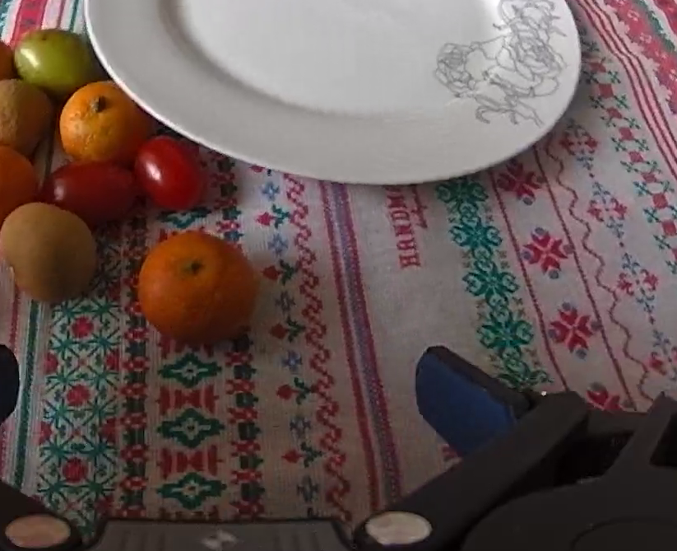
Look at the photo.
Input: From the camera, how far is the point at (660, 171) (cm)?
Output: 22.2 cm.
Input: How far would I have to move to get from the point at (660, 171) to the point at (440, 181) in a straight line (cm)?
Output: 9.9 cm.
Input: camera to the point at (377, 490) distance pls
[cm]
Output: 15.3 cm.
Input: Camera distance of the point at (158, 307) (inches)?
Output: 6.1 in.
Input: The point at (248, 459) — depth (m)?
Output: 0.155 m.
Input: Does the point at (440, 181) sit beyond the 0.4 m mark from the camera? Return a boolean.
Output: False
